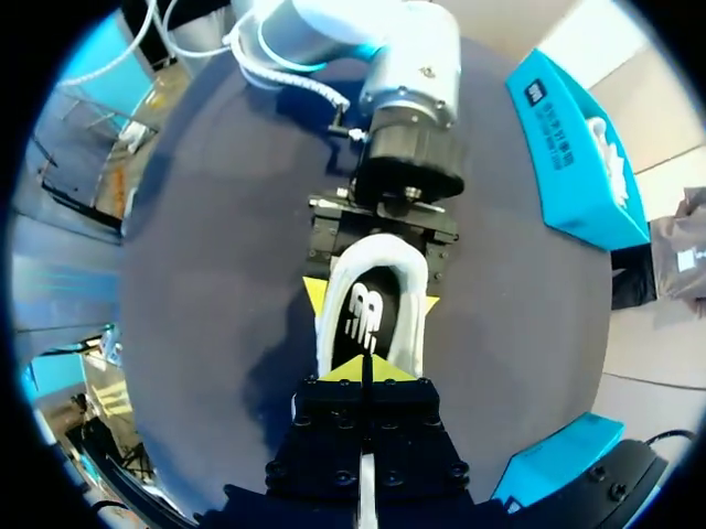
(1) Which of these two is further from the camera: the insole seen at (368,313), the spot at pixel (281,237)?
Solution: My answer is the spot at pixel (281,237).
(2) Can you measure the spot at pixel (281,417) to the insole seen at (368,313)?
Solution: Estimated: 16.2 centimeters.
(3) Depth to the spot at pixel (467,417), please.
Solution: About 24.5 centimeters from the camera.
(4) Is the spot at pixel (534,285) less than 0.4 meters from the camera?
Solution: yes
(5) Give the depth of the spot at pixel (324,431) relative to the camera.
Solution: About 6.4 centimeters.
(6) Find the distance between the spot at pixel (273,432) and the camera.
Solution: Depth: 20.7 centimeters.
